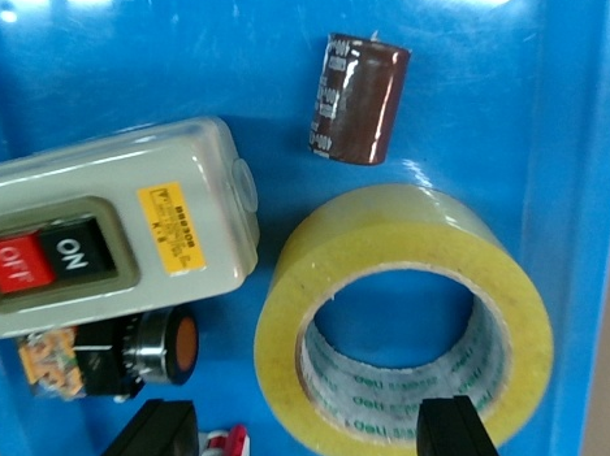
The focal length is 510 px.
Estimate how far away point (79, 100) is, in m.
0.195
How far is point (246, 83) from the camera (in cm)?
19.4
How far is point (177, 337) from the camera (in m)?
0.205
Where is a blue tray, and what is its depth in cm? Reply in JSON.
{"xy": [70, 29], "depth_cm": 18.5}
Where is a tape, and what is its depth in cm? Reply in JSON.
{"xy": [349, 408], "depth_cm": 20.8}
